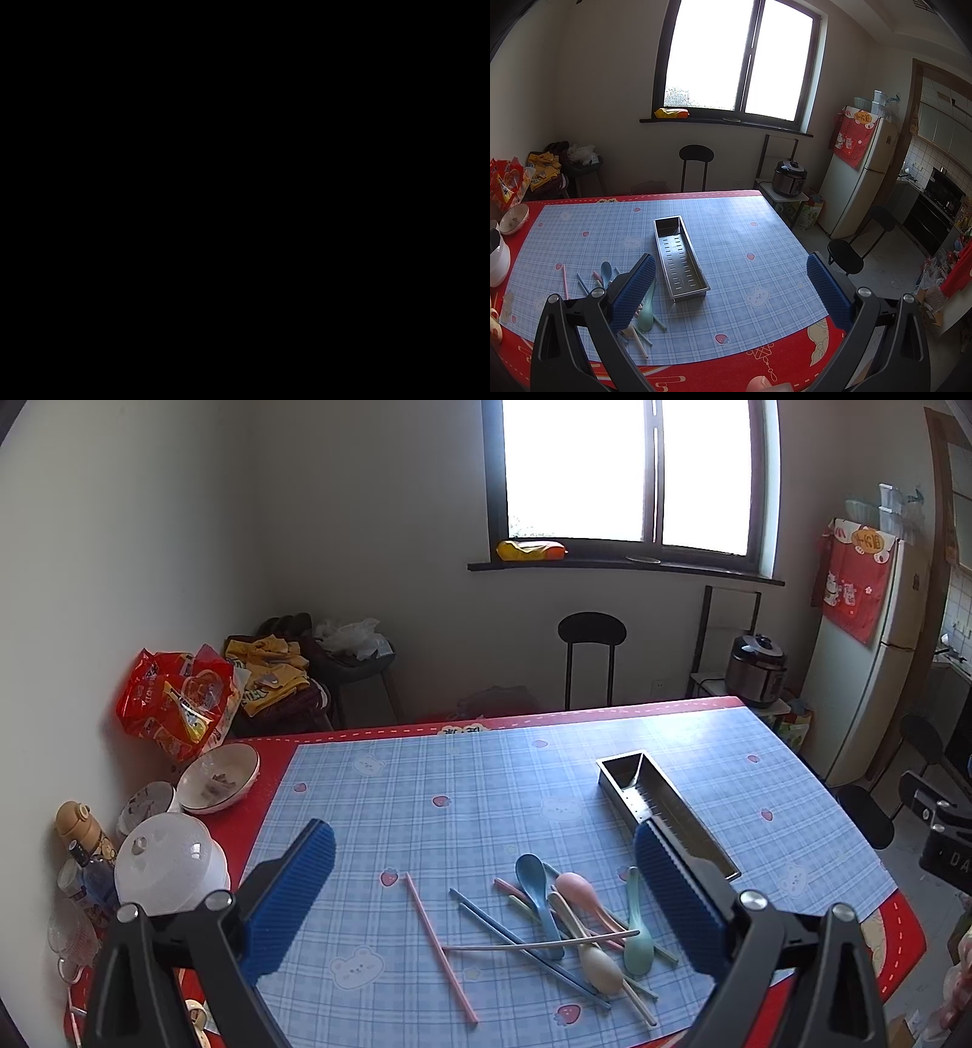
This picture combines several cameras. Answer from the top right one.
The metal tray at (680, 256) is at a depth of 509 millimetres.
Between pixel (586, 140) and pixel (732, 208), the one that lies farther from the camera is pixel (586, 140).
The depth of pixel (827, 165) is 1972 millimetres.
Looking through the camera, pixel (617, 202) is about 661 millimetres away.
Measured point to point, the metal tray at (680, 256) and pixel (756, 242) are 253 millimetres apart.
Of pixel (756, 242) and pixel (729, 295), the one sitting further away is pixel (756, 242).
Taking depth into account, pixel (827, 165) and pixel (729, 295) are 2050 millimetres apart.
